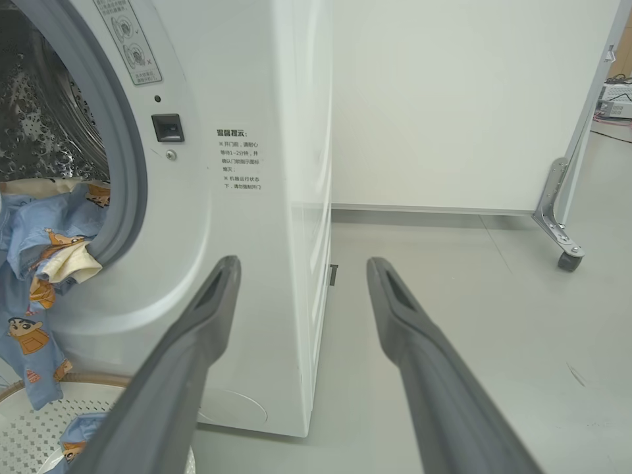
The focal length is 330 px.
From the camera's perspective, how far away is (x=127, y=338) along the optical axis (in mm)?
352

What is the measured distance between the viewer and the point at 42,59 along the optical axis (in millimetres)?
500

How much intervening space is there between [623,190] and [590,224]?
1.118 ft

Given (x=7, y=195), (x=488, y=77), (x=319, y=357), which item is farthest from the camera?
(x=488, y=77)

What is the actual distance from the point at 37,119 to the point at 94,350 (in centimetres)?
42.2

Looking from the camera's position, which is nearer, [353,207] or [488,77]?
[488,77]

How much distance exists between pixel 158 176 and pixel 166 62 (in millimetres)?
90

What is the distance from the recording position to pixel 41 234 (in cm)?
27.6

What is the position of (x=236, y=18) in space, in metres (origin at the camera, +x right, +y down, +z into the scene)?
(-0.045, -0.124, 0.178)

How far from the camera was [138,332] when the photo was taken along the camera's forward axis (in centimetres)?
34.4

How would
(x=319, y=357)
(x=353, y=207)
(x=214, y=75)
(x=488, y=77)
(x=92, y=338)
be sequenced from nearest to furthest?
(x=214, y=75)
(x=92, y=338)
(x=319, y=357)
(x=488, y=77)
(x=353, y=207)

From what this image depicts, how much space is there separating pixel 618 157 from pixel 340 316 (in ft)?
4.925

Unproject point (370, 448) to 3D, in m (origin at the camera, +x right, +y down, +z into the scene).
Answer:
(0.078, 0.303, 0.468)

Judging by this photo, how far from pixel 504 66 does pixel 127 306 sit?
85.6cm

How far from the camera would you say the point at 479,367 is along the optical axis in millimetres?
582

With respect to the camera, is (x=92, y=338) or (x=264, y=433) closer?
(x=92, y=338)

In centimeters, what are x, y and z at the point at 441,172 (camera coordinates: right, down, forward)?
(31.9, -16.8, 85.7)

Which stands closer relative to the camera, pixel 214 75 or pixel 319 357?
pixel 214 75

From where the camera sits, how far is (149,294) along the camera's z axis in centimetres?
33.1

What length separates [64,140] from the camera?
1.791 ft

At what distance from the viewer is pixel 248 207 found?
0.246 m

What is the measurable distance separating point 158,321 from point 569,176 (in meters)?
1.007

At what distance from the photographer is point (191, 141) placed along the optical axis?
0.774ft
